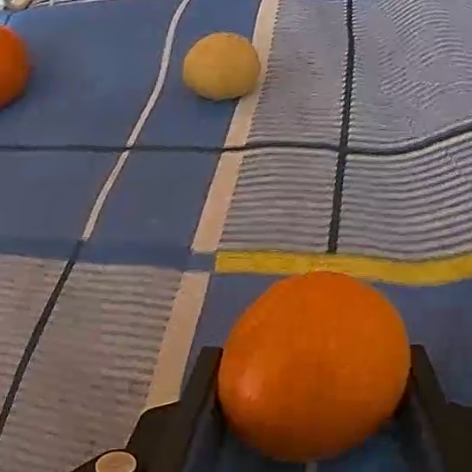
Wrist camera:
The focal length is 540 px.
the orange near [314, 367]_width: 3.8 centimetres
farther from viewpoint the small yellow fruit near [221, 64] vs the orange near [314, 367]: the small yellow fruit
